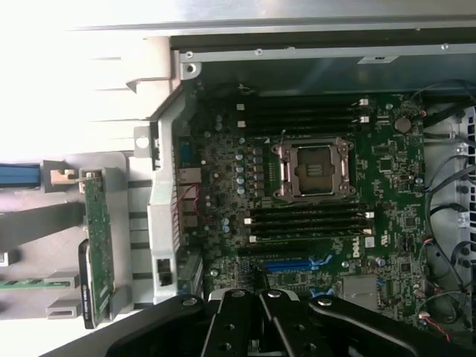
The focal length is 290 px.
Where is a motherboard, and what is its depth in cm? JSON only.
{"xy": [301, 190], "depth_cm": 35.9}
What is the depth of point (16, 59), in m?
0.36
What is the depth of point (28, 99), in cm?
36.7
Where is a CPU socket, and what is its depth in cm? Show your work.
Pixel: (314, 163)
Opposite edges: (280, 172), (348, 168)
Apparent size = √((348 - 280)² + (172 - 168)²) = 68 px
Actual size ≈ 8.5 cm
Depth = focal length · actual size / apparent size = 290 · 8.5 / 68 = 36.2 cm
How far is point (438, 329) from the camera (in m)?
0.36
